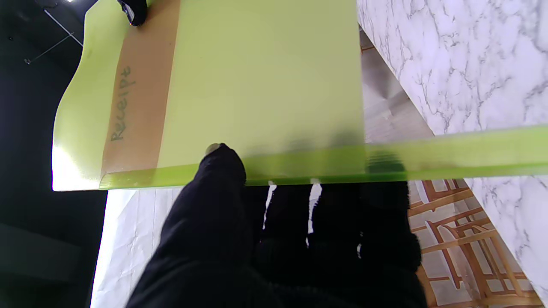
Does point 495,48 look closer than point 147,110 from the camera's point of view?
No

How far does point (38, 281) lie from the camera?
1.977 metres

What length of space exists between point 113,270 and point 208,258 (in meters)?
0.912

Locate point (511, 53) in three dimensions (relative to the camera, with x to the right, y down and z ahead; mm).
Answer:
(245, -111, 231)

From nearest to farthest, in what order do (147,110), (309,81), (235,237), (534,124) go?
(235,237) → (309,81) → (147,110) → (534,124)

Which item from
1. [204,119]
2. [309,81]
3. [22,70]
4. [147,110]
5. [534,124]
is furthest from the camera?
[22,70]

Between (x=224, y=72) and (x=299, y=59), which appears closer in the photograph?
(x=299, y=59)

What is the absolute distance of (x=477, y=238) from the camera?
53.3 cm

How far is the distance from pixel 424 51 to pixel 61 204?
3.145 metres

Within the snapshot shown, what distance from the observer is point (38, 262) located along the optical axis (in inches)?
77.20

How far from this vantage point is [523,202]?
0.279 meters

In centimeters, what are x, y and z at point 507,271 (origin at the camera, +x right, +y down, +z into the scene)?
(51.8, 23.3, 49.5)

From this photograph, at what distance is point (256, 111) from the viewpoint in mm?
151

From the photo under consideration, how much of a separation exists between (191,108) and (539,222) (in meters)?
0.394

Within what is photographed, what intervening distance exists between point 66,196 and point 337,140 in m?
3.167

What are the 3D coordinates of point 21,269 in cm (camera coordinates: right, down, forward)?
(-200.0, 85.3, 184.4)

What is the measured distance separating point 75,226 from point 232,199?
313.7 centimetres

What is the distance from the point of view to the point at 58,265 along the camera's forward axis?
2.078 metres

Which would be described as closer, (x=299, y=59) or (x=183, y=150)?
(x=299, y=59)

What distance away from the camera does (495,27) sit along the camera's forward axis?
0.240 metres

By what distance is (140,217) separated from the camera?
2.636ft

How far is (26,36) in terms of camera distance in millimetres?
2411

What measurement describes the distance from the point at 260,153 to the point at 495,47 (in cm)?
29.7
